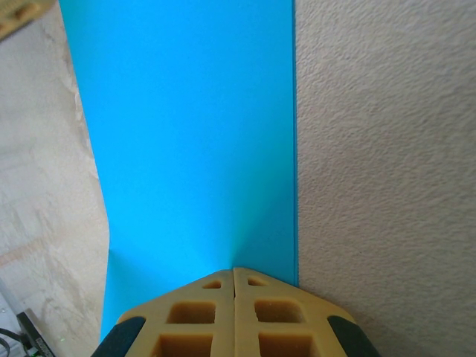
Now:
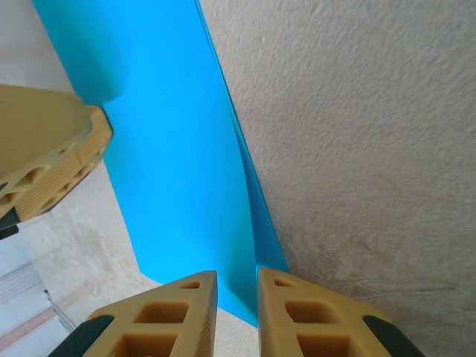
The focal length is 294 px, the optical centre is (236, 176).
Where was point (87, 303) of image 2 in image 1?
[38, 299]
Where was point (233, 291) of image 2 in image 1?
out of view
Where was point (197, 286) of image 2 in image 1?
on the gripper
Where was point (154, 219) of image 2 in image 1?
hidden
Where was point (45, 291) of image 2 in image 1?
out of view
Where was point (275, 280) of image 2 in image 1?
on the gripper
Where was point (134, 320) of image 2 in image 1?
on the gripper
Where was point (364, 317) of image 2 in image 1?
on the gripper
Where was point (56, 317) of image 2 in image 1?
out of view
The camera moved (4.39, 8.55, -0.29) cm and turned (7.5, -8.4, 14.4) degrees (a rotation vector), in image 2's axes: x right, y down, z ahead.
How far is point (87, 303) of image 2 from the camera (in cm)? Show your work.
Match in image 1: (38, 299)
Lens distortion: small
With the camera's turn undone = (38, 299) rotated by (-7.5, 8.4, -14.4) degrees = (123, 376)
Shift in y = 376 - 303 = 73 px
Pixels from centre = 376 - 176 = 200 px
Depth = (focal length * move down - pixels from centre * move ahead) / shift = (294 * 8.55 - 200 * (-0.29)) / 73 = (2513.7 - (-58)) / 73 = 2571.7 / 73 = 35.2 cm
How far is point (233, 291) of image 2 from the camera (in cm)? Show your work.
Match in image 1: out of view, so can't triangulate
Depth by eye ≈ 11.9 cm
